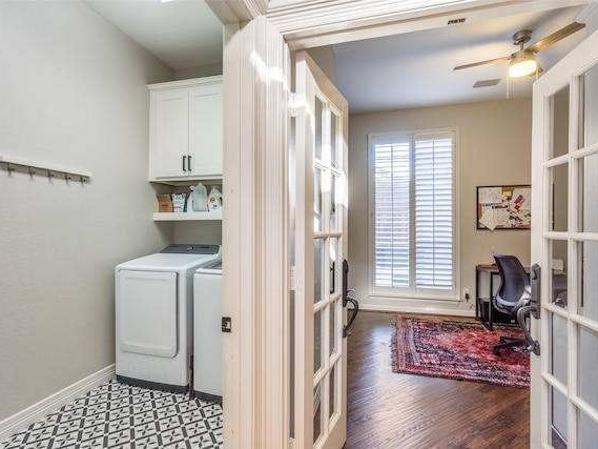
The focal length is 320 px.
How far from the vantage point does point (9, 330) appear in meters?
1.94

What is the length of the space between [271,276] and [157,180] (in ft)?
7.52

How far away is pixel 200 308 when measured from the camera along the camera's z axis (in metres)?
2.34

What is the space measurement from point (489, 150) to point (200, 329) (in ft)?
13.6

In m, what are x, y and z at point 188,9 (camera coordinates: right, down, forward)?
(-0.82, -1.59, 2.39)

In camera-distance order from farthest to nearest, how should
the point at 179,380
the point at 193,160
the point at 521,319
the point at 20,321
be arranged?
1. the point at 193,160
2. the point at 179,380
3. the point at 20,321
4. the point at 521,319

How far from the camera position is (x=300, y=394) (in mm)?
1254

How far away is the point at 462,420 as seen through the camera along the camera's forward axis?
2.06 metres

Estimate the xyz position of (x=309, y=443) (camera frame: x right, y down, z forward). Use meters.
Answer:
(0.04, 0.89, 1.30)

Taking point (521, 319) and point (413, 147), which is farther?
point (413, 147)

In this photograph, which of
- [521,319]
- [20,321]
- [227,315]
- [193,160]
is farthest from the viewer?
[193,160]

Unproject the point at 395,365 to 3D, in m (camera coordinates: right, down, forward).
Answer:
(0.87, 1.26, 2.86)

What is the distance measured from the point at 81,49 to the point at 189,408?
269 centimetres

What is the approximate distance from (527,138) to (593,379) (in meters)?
3.81

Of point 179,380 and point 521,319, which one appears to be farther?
point 179,380

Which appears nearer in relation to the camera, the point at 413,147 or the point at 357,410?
the point at 357,410

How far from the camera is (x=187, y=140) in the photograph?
2.85 meters

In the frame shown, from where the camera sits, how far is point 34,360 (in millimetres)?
2071

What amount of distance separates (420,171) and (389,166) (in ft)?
1.43

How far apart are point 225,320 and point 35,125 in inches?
77.1

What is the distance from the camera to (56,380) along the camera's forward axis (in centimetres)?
221

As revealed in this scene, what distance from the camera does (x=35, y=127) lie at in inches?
82.1

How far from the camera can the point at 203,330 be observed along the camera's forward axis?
232cm
